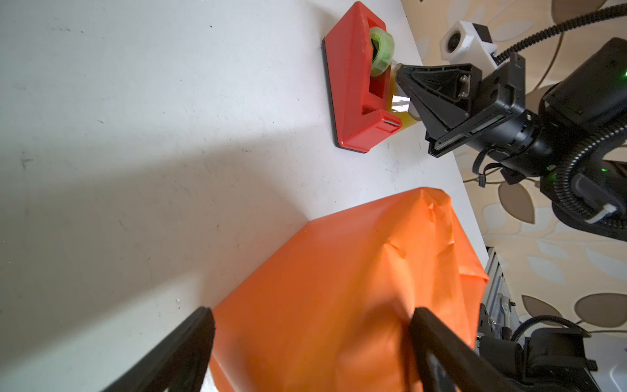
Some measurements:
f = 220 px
Query: How far is it from the fingertips to the orange paper located at x=339, y=288 in mm? Just the number.
Result: 18
Query: From the hand camera, give the red tape dispenser located at x=353, y=88's vertical offset from the gripper centerline. Measure in mm.
Result: up by 78
Query: How far is the red tape dispenser located at x=353, y=88 displaced sideways from the gripper fingers in mm?
Result: right by 52
